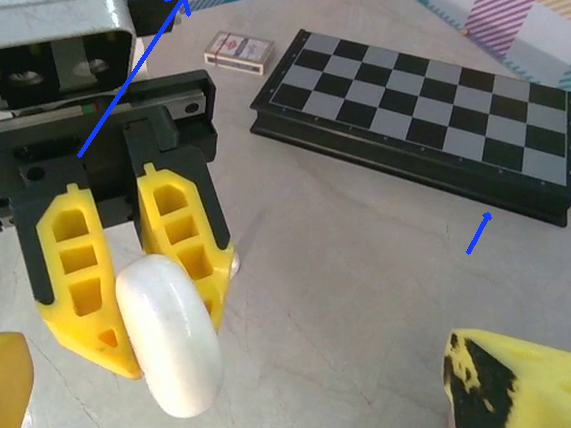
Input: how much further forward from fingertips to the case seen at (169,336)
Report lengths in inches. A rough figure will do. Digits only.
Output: 1
